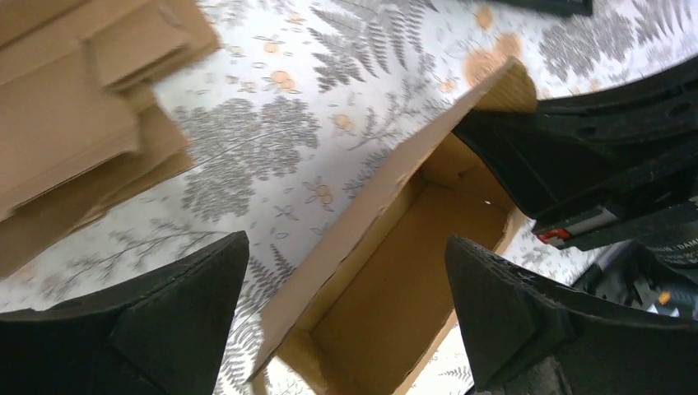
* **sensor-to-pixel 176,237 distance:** 25.4 cm
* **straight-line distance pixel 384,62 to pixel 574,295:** 26.6 cm
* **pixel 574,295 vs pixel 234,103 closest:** pixel 574,295
